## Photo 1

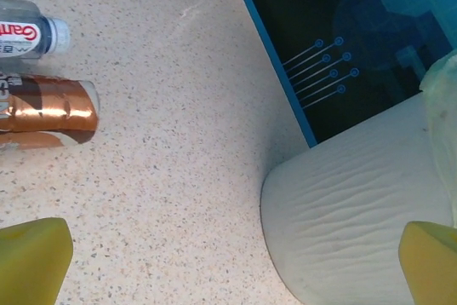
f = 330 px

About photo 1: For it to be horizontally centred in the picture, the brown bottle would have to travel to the right.
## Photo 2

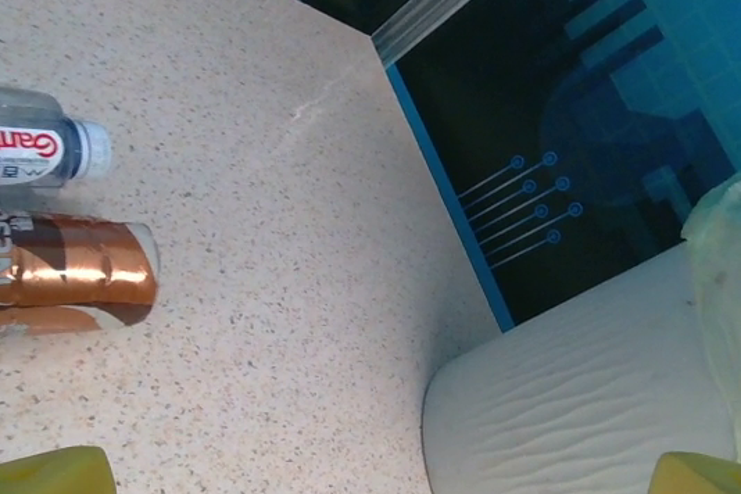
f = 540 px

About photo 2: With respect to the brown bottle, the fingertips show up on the right side of the frame.
